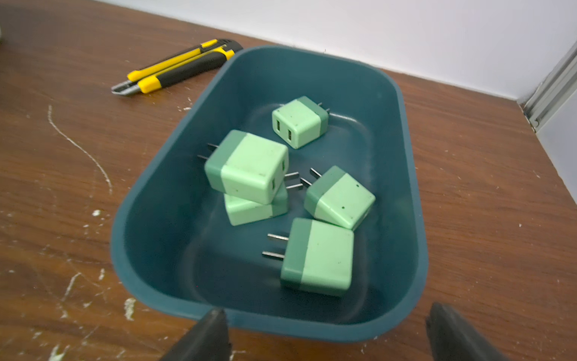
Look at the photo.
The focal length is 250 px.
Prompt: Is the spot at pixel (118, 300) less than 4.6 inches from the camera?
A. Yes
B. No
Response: B

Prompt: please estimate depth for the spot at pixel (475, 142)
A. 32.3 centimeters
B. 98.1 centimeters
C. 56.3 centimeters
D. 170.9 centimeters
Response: A

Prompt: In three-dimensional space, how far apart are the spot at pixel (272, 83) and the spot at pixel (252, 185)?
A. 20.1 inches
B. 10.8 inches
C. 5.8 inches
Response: C

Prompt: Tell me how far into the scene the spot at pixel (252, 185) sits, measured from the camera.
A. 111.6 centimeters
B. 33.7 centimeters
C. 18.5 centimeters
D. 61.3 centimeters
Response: C

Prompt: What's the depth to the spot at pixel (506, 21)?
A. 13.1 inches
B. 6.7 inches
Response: A

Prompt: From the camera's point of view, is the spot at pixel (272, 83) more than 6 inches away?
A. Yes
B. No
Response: A

